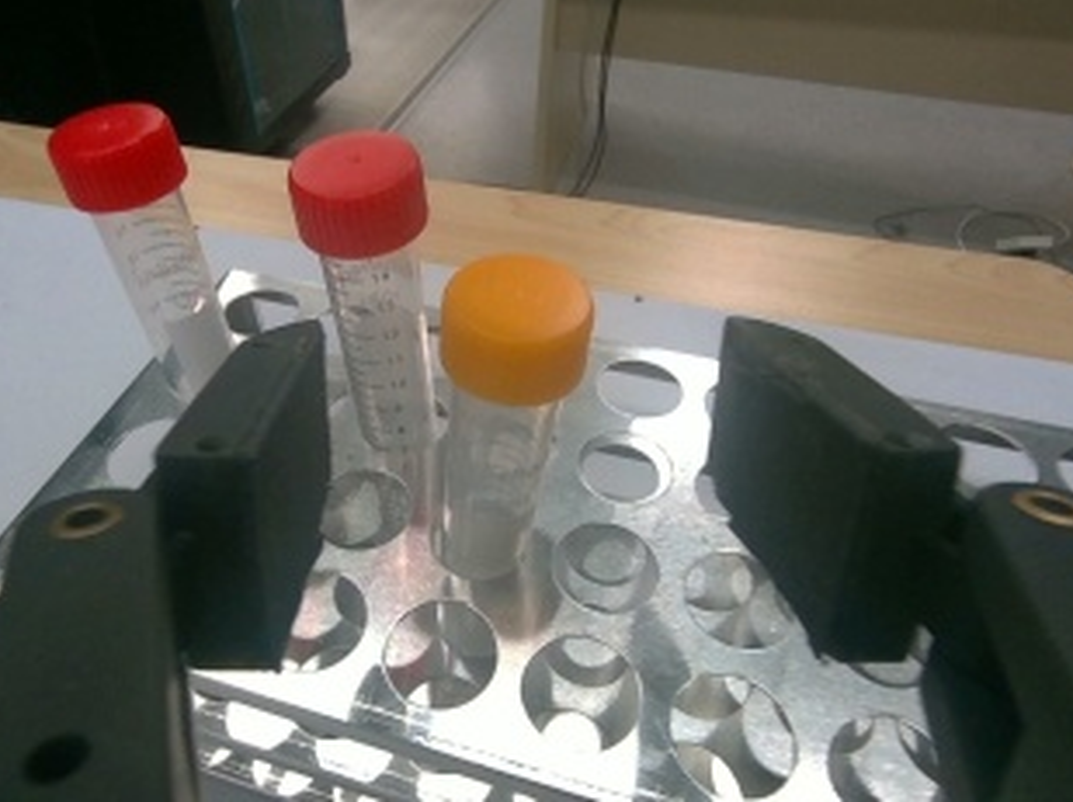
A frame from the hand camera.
Operator: A point one quarter of the way from the orange-capped tube seen at (515, 300) toward the red screw cap seen at (112, 147) lies on which side of the orange-capped tube seen at (515, 300), left or right?
A. left B. right
Robot: A
Operator: Should I advise someone starting from the orange-capped tube seen at (515, 300) to search to the right in the image for the red screw cap seen at (112, 147)?
A. yes B. no
Robot: B
Operator: With image rows numbered from the top starting at zero, is the row number of the red screw cap seen at (112, 147) larger than that of the orange-capped tube seen at (515, 300)?
A. no B. yes
Robot: A
